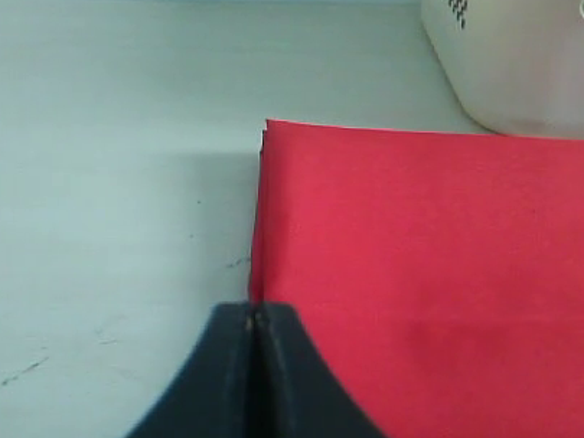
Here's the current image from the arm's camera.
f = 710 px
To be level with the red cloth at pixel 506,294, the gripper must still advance 19 cm.
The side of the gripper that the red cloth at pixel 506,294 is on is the right.
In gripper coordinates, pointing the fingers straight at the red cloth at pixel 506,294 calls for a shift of 12 cm right and 10 cm down.
